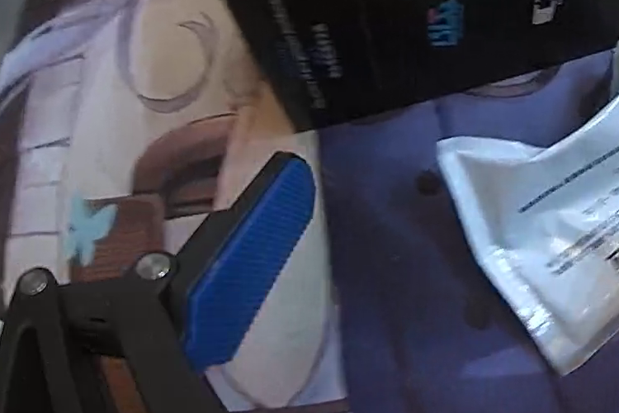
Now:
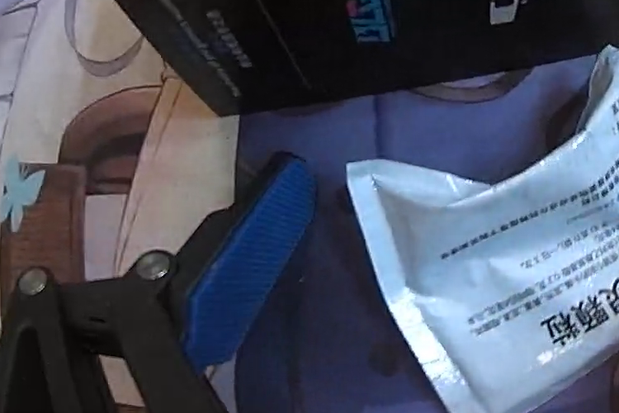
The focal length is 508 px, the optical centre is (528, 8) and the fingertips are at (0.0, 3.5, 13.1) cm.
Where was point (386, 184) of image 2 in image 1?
[470, 155]
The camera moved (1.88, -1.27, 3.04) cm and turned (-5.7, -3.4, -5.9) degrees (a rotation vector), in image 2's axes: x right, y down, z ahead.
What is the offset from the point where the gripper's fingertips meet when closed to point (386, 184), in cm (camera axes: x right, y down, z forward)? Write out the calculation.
In image 1: (470, 155)
Lens distortion: large, but it mostly cancels out here
With the camera's turn undone = (470, 155) rotated by (5.7, 3.4, 5.9) degrees = (490, 96)
Disparity in x = 490 - 386 = 104 px
Pixels from centre = 490 - 528 = -38 px
Depth = (focal length * move right - pixels from centre * move ahead) / disparity = (508 * 1.88 - (-38) * 3.04) / 104 = (955.04 - (-115.52)) / 104 = 1070.56 / 104 = 10.3 cm
Right of the camera ~ -3.1 cm
Down from the camera ~ 3.8 cm
Offset = (right, down, depth) - fingertips = (-3.1, 3.8, 10.3) - (0.0, 3.5, 13.1) = (-3.1, 0.3, -2.8) cm
Between the fingers? maybe
